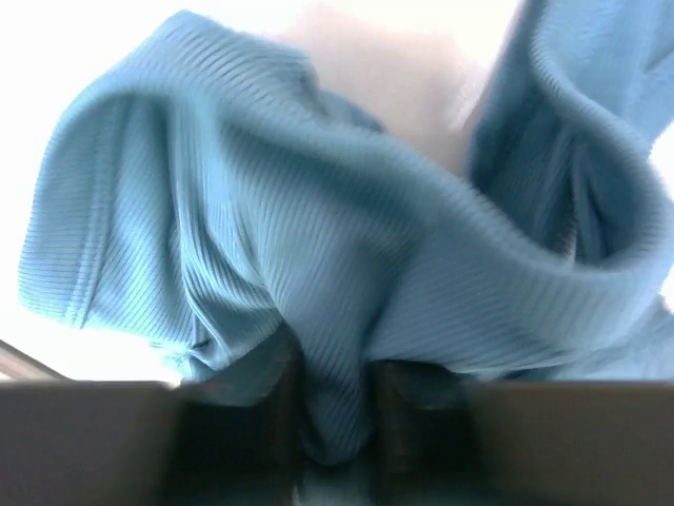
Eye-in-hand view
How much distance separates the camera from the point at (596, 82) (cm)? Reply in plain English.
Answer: I'd say 11.8 centimetres.
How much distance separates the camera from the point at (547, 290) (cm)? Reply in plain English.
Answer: I'd say 8.9 centimetres.
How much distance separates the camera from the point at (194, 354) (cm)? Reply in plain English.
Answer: I'd say 14.3 centimetres.
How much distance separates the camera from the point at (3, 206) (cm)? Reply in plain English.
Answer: I'd say 15.5 centimetres.
